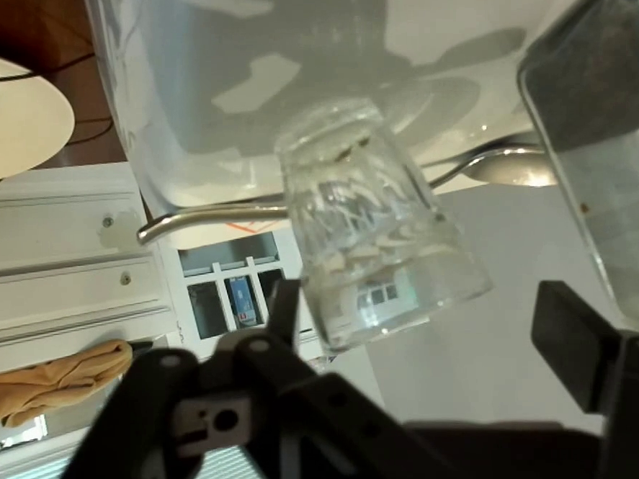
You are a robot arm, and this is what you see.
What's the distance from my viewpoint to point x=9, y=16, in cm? 35.6 cm
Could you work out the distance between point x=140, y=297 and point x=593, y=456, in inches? 62.1 in
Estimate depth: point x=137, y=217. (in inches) 64.2 in
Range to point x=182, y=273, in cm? 165.0 cm
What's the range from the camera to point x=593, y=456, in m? 0.089 m
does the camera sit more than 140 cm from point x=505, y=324 Yes
